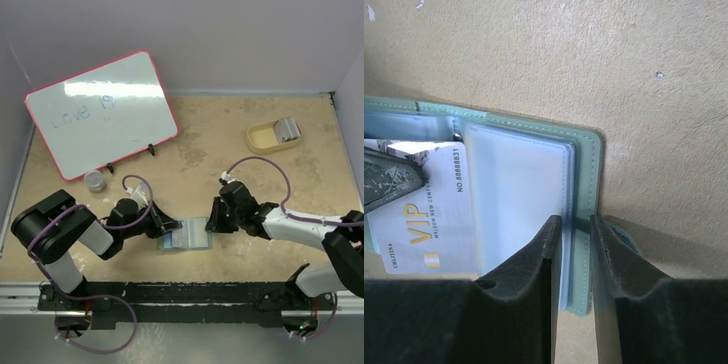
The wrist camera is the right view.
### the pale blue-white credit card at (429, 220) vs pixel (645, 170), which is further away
pale blue-white credit card at (429, 220)

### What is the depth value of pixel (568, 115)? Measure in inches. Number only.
5.5

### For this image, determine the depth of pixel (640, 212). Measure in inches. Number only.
5.4

